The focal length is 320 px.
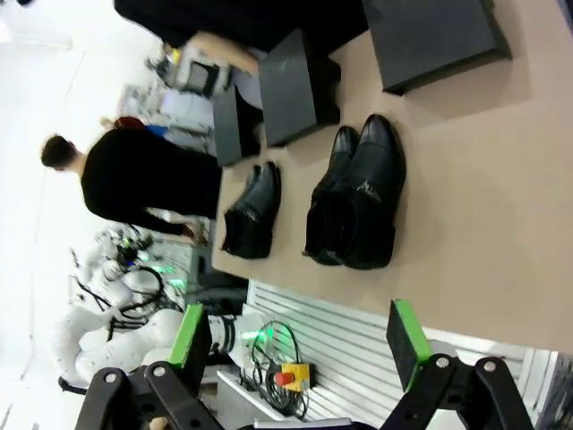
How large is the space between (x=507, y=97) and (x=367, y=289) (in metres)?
0.39

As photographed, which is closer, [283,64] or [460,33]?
[460,33]

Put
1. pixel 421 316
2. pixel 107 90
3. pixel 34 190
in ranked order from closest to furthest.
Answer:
pixel 421 316
pixel 34 190
pixel 107 90

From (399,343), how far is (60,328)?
1022 millimetres

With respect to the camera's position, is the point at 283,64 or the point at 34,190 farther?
the point at 34,190

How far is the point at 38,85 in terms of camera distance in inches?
137.56

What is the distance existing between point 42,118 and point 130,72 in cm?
157.8

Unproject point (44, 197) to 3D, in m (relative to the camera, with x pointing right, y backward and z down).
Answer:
(-3.407, -3.634, -0.338)

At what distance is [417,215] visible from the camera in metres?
0.47

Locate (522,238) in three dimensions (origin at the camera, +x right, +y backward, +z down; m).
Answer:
(0.290, -0.325, 0.021)

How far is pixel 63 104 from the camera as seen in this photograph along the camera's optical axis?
377.8 cm

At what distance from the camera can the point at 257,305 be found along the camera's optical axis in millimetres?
1147

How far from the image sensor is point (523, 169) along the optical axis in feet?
1.08

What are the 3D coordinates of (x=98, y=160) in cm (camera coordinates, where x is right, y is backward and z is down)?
(-86.4, -129.5, -27.9)

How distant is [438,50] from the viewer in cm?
38.3

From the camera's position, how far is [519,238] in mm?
327

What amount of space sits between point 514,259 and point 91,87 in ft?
17.55

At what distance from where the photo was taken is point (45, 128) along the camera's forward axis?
364.8cm

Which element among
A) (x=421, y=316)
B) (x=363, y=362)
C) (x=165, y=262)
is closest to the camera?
(x=421, y=316)

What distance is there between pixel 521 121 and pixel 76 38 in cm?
541.6

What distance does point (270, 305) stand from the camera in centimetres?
107.4

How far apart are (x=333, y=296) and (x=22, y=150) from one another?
4923 millimetres

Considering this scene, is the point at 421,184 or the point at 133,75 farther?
the point at 133,75
